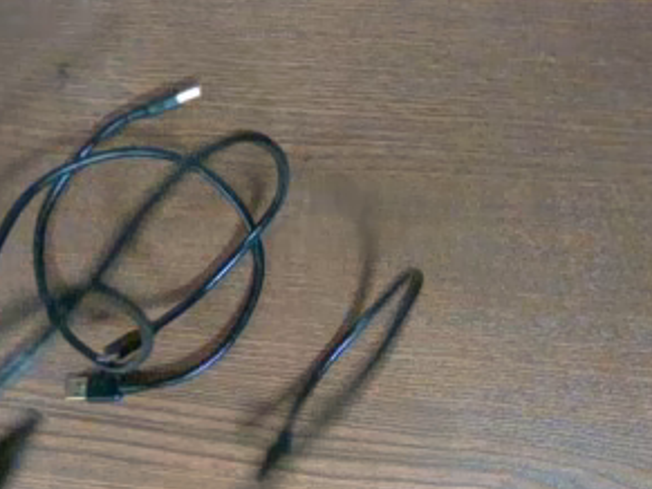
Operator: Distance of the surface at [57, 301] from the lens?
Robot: 407 millimeters
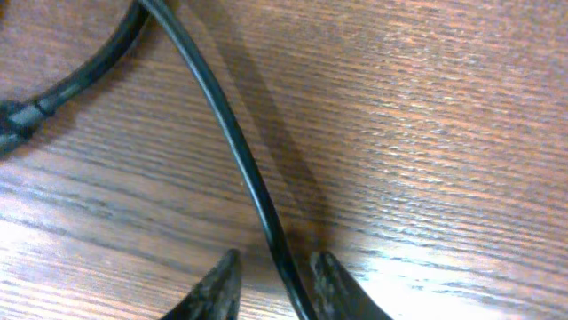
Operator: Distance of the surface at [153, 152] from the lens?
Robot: 99 millimeters
